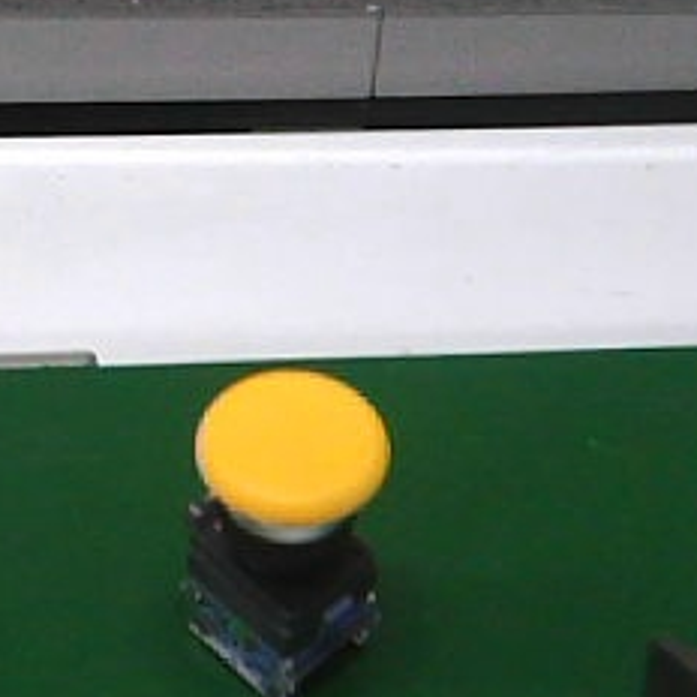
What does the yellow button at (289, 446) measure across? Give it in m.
It's about 0.038 metres across.
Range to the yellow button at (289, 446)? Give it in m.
Its depth is about 0.286 metres.
